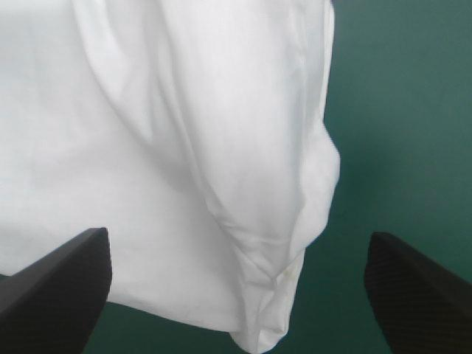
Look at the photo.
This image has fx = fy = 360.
| the white cloth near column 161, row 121 distance along gripper axis (inches) | 2 |
